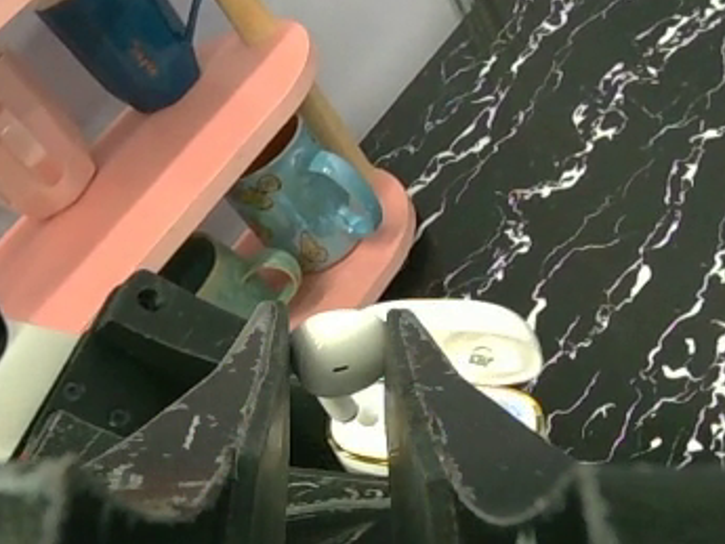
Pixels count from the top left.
What's the camera depth reading for the spot at pixel x=650, y=364, in inches? Round it. Digits only. 20
quick q: the spot at pixel x=650, y=360 farther from cam than the spot at pixel x=381, y=500? Yes.
What is the distance between the camera and the spot at pixel x=431, y=211, in inches? Round it. Digits only. 28
